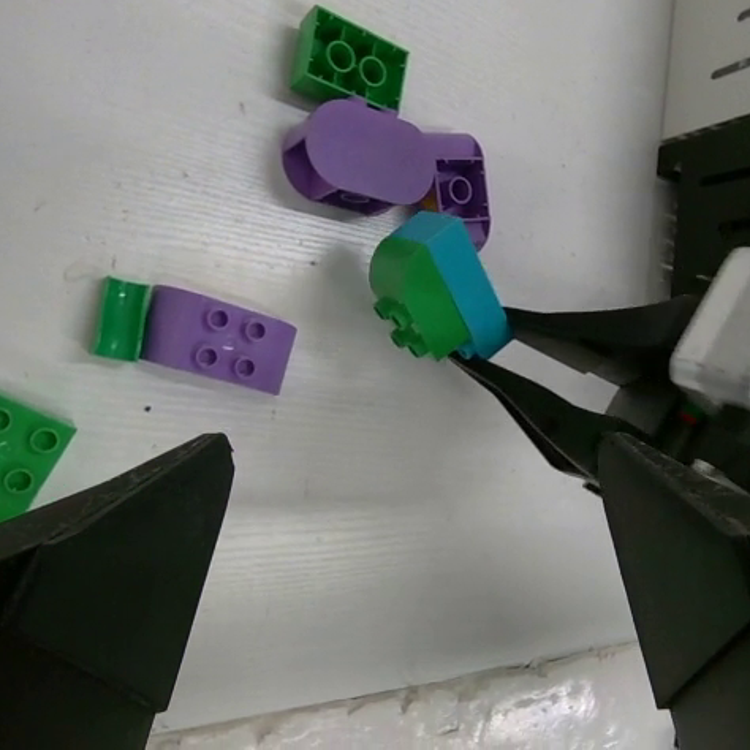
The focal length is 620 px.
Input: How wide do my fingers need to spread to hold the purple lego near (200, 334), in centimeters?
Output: 3.1
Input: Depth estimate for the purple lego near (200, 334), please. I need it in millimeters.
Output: 247
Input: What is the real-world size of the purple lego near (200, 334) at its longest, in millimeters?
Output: 58
